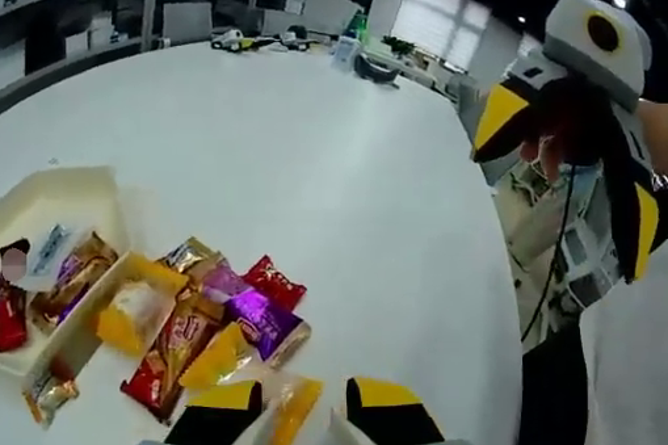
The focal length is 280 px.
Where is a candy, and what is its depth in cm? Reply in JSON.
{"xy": [265, 278], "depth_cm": 19.8}
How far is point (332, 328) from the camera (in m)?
0.19
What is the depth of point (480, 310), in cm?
23.7
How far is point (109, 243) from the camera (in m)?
0.17
